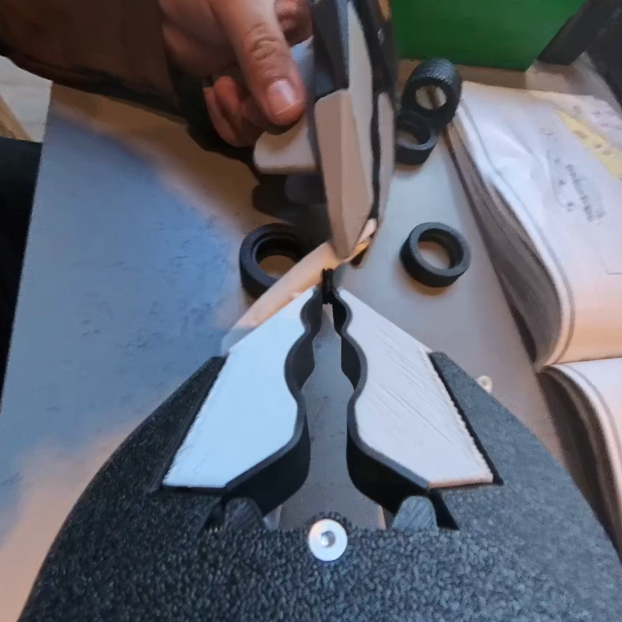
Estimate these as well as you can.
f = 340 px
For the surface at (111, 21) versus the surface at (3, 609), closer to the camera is the surface at (3, 609).
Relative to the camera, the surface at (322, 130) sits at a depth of 5.6 in.
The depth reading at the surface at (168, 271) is 7.6 in.
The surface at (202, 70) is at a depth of 8.0 in.
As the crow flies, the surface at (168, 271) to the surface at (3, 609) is 6.0 in.
